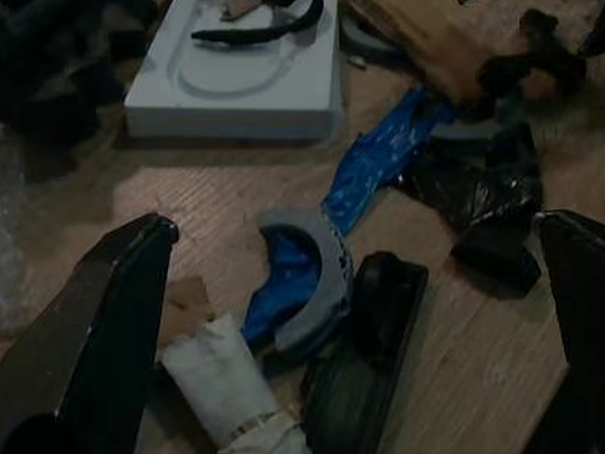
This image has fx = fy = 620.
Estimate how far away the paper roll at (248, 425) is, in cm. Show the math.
Actual size ≈ 2.3 cm
Edges: (215, 444), (280, 408)
Size in pixels = √((280 − 215)² + (444 − 408)²) = 74 px
Depth = focal length × actual size / size in pixels = 620 × 2.3 / 74 = 19.3 cm
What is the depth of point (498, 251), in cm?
24.5
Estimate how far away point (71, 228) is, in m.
0.273
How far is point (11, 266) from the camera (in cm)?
24.8
